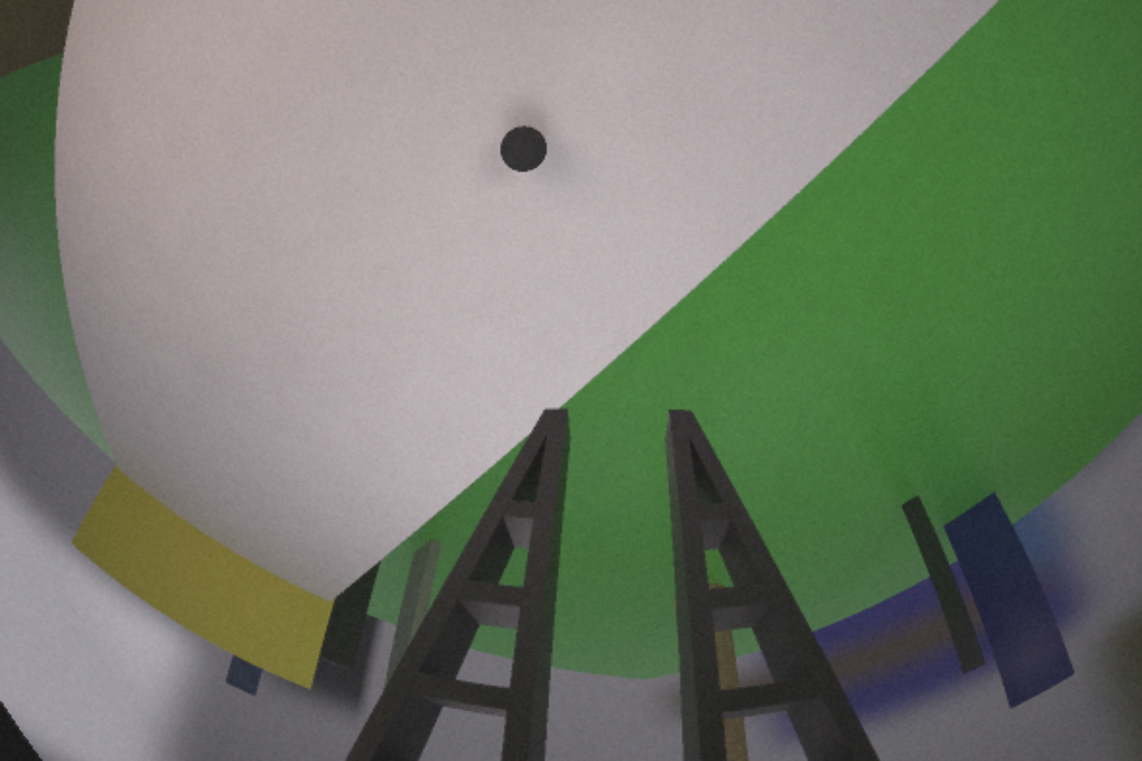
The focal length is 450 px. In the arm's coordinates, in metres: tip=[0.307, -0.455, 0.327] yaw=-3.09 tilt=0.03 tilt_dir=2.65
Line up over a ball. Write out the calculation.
Ball: pixel (522, 149)
Where the gripper would land: (612, 134)
Error right in the image ≈ -0.054 m
Error up in the image ≈ -0.002 m
Image right, in the arm's axes = (cos(yaw), sin(yaw)) = (cos(-3.09), sin(-3.09)) = (-0.999, -0.052)
Image up, in the arm's axes = (-sin(yaw), cos(yaw)) = (0.052, -0.999)
Move = error right × image right + error up × image up = -0.054 × (-0.999, -0.052) + (-0.002) × (0.052, -0.999) = (0.054, 0.005) m
Target = tip + move = (0.307, -0.455) + (0.054, 0.005) = (0.361, -0.450) m
Distance to move = √(0.054² + 0.005²) = 0.054 m
Already lined up (within 0.02 m)? 0.054 ≥ 0.02, so no
